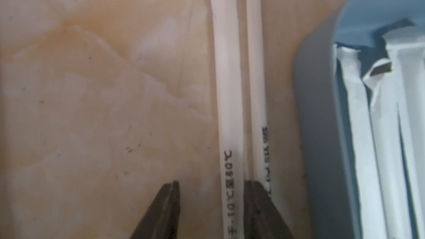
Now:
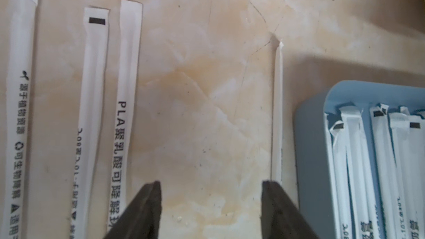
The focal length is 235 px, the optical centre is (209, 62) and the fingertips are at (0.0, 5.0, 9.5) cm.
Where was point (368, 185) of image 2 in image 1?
out of view
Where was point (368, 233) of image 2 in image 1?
out of view
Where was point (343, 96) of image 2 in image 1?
[383, 10]
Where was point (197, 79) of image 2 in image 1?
[103, 33]
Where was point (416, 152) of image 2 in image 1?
out of view
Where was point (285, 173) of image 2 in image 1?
[277, 163]
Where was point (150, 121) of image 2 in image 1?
[28, 118]
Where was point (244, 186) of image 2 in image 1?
[207, 194]
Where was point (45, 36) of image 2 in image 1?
out of view
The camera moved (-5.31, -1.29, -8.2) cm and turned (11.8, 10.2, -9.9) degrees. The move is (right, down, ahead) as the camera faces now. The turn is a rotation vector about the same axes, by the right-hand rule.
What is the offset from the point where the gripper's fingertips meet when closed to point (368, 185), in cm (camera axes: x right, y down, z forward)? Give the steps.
Match in image 1: out of view, so can't triangulate
Depth by eye: about 18.9 cm
Right of the camera: about 12.8 cm
Down from the camera: about 9.3 cm
From the fingertips = (right, down, depth) - fingertips = (12.8, 9.3, 18.9) - (0.0, 5.0, 9.5) = (12.8, 4.3, 9.4) cm
Is that point where the fingertips would close? no
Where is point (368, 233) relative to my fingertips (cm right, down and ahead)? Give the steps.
Match in image 1: out of view, so can't triangulate
Depth by eye: about 17.7 cm
Right of the camera: about 12.0 cm
Down from the camera: about 12.1 cm
From the fingertips = (right, down, depth) - fingertips = (12.0, 12.1, 17.7) - (0.0, 5.0, 9.5) = (12.0, 7.1, 8.2) cm
Is that point where the fingertips would close? no
